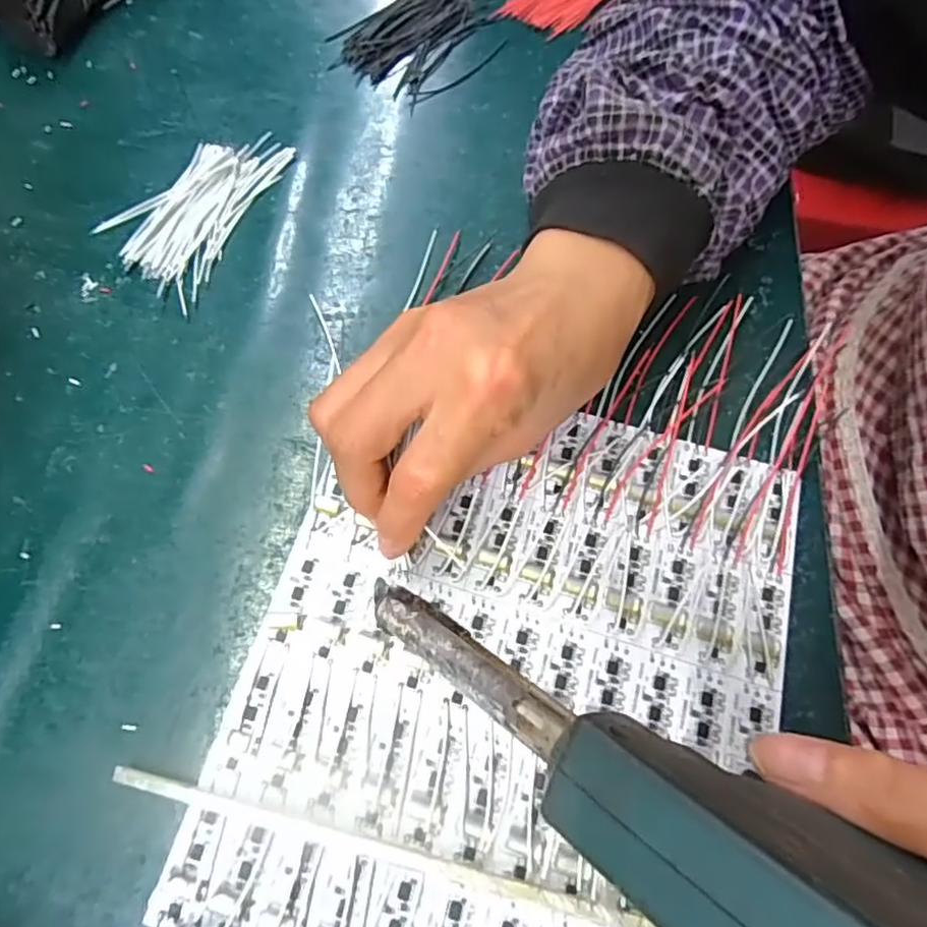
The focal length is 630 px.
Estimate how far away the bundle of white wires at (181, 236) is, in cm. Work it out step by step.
Edge pixels: (269, 138), (158, 292)
Real span ≈ 10.0 cm
Apparent span = √((269 − 158)² + (292 − 138)²) = 190 px
Distance from the camera = focal length × real span ÷ apparent span = 630 × 10.0 ÷ 190 = 33.2 cm
